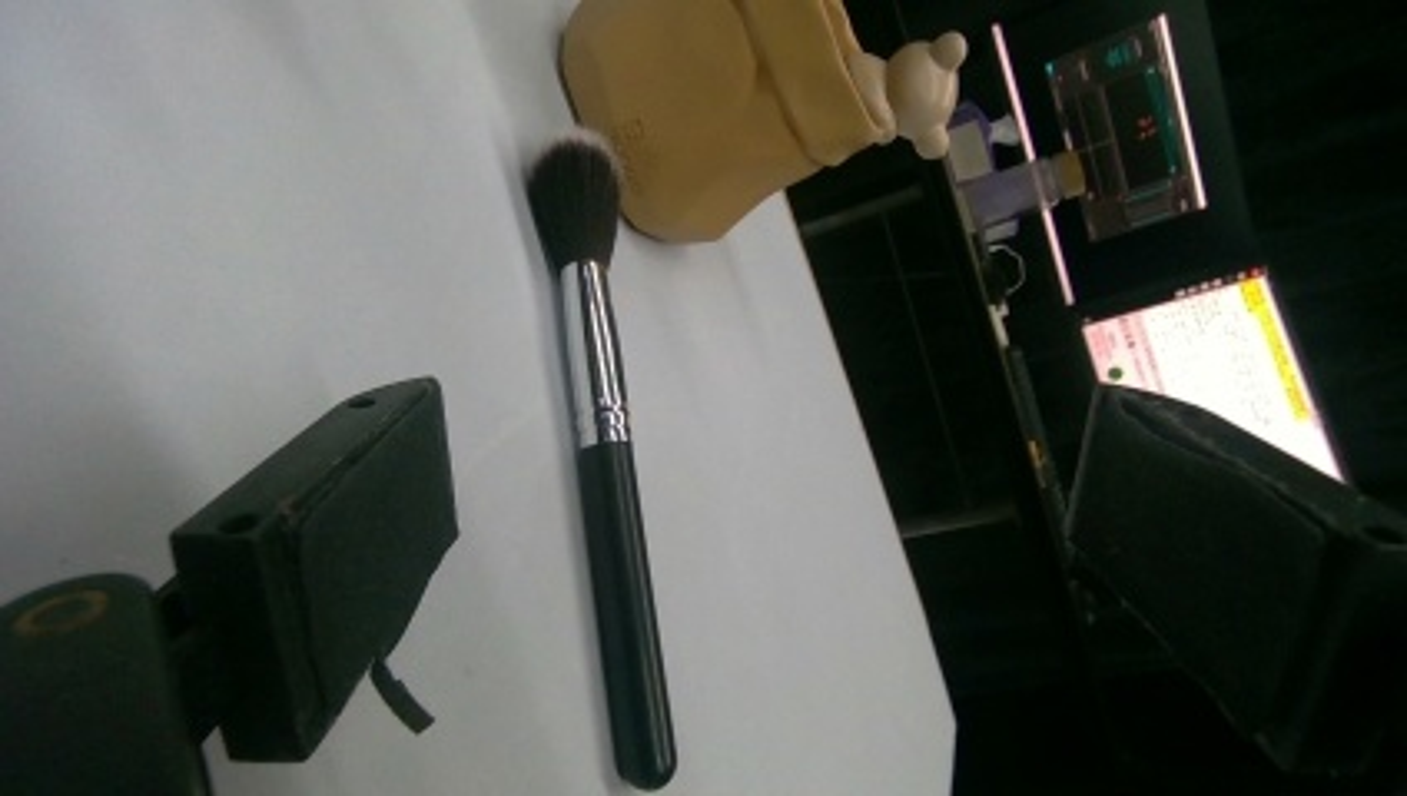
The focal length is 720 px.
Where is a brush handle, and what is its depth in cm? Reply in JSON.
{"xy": [632, 664], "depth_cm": 15.1}
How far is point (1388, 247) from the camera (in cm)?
180.7
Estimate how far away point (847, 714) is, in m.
0.280
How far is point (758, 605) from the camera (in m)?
0.237
